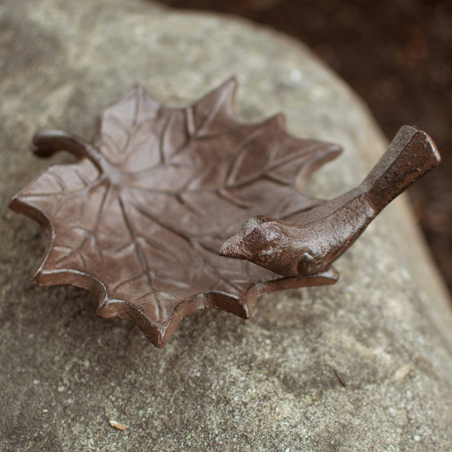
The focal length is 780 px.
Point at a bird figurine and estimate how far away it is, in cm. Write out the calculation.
Pixel: (334, 214)
Edges: (254, 263), (436, 148)
Size in the image = sqrt((436 - 254)**2 + (263 - 148)**2) = 215 px
Real size ~ 8.9 cm
Depth = focal length * real size / size in the image = 780 * 8.9 / 215 = 32.3 cm
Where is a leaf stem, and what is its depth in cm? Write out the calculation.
Pixel: (68, 144)
Edges: (33, 137), (110, 163)
Size in the image = sqrt((110 - 33)**2 + (163 - 137)**2) = 81 px
Real size ~ 3.9 cm
Depth = focal length * real size / size in the image = 780 * 3.9 / 81 = 37.6 cm
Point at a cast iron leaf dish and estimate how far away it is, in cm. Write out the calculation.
Pixel: (178, 211)
Edges: (13, 208), (410, 182)
Size in the image = sqrt((410 - 13)**2 + (208 - 182)**2) = 398 px
Real size ~ 18.4 cm
Depth = focal length * real size / size in the image = 780 * 18.4 / 398 = 36.1 cm
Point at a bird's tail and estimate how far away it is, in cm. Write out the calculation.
Pixel: (400, 166)
Edges: (369, 200), (427, 135)
Size in the image = sqrt((427 - 369)**2 + (200 - 135)**2) = 87 px
Real size ~ 3.6 cm
Depth = focal length * real size / size in the image = 780 * 3.6 / 87 = 32.3 cm
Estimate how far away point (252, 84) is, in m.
0.486
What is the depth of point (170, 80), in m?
0.478
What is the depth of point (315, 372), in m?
0.350
